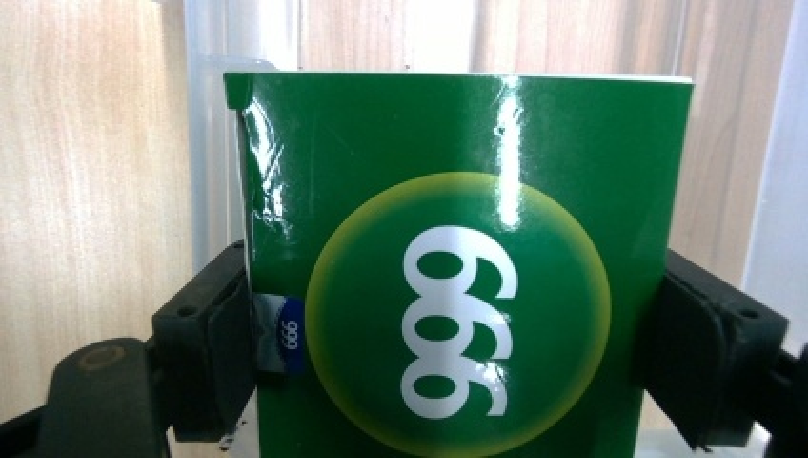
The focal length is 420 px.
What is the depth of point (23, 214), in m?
0.177
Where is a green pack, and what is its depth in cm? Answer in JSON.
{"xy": [458, 195], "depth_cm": 6.9}
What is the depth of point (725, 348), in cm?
6.2
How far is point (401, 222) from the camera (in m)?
0.070
